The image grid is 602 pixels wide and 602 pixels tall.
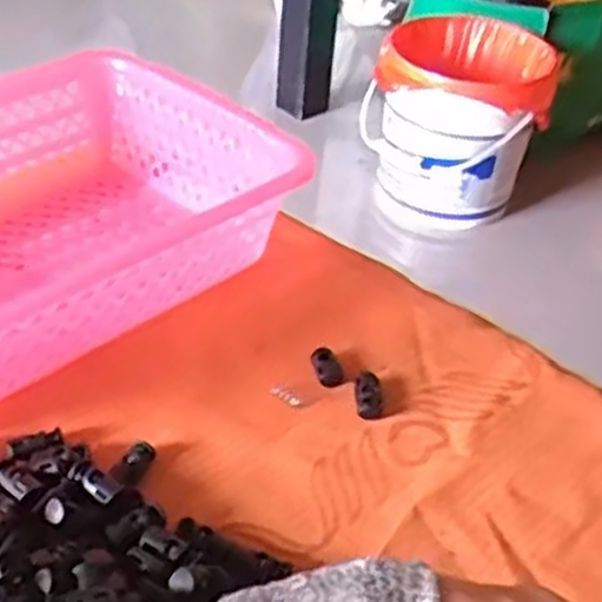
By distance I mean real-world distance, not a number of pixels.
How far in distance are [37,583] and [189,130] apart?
33.8 centimetres

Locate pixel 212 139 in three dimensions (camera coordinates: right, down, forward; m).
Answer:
(-0.057, -0.103, 0.584)

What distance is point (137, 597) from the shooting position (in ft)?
1.144

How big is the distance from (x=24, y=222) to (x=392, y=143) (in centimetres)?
98.1

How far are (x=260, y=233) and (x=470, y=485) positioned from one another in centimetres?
19.7

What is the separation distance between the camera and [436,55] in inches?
60.36

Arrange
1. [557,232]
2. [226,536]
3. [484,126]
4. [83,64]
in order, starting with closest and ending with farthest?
[226,536]
[83,64]
[484,126]
[557,232]

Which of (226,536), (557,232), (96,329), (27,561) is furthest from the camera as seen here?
(557,232)

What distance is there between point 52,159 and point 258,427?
0.283 meters

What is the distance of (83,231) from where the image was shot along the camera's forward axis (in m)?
0.585

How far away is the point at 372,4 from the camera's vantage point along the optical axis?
2155mm

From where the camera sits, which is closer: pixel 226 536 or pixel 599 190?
pixel 226 536

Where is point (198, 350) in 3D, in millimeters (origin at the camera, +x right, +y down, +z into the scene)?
(-58, 28, 516)

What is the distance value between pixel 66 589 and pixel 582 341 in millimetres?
1541

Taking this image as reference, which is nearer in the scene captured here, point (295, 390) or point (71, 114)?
point (295, 390)

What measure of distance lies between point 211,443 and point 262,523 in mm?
54

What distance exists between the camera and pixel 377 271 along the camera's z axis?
0.576m

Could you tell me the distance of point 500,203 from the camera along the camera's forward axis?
1551 millimetres

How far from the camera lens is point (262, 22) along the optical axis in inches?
88.91

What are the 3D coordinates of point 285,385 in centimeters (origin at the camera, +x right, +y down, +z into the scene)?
(-0.8, 4.6, 48.8)

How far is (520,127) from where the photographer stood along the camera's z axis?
4.590ft

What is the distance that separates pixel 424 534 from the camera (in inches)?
16.51

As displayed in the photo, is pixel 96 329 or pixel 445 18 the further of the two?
pixel 445 18
